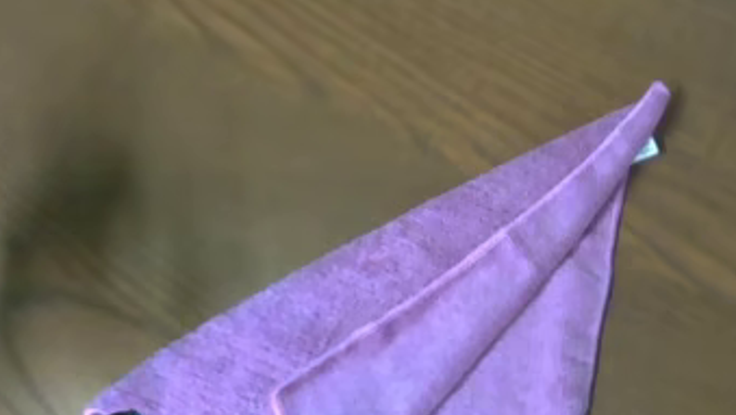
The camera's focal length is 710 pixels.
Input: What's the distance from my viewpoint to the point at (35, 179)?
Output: Looks like 51.5 cm.
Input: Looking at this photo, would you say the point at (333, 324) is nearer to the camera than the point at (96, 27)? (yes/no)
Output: yes
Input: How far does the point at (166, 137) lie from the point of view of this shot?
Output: 50.3 cm or so.
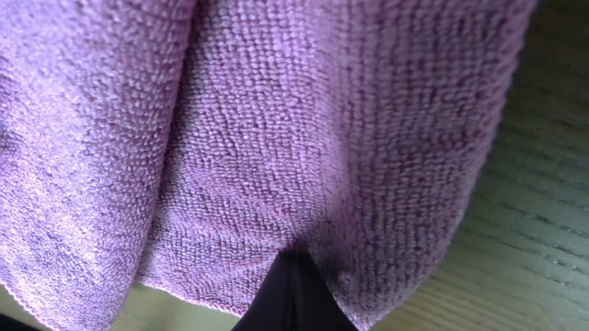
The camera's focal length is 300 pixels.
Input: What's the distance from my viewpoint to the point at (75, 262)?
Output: Looks like 10.8 cm.
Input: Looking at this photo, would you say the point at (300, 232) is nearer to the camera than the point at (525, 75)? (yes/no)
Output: no
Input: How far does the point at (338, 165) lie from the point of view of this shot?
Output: 7.0 cm or so.
